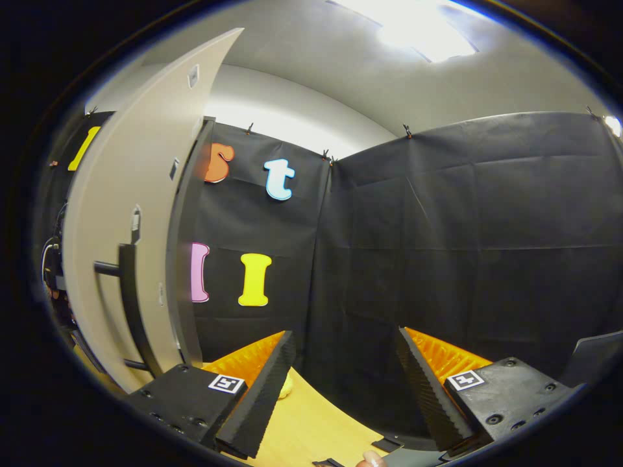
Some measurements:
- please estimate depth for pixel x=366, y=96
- 164.6 centimetres.
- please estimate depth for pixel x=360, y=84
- 149.3 centimetres.
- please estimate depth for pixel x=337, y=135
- 158.6 centimetres.
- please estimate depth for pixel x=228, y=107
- 107.3 centimetres.
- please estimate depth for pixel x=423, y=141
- 77.4 centimetres.
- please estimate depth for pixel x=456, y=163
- 63.6 centimetres.
